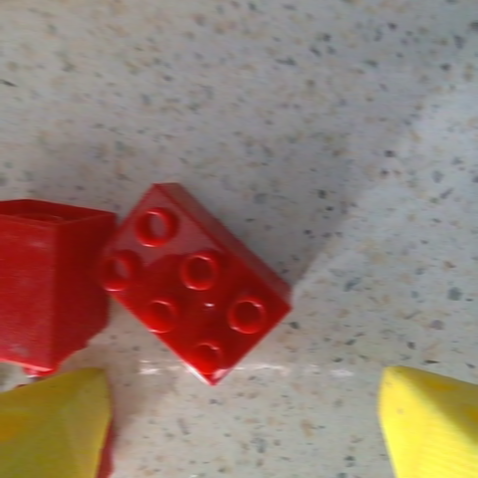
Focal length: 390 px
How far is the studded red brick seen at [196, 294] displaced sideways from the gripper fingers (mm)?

12 millimetres to the left

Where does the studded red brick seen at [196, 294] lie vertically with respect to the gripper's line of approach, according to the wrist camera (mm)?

16 millimetres up

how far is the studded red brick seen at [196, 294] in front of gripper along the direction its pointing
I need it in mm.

About 17 millimetres

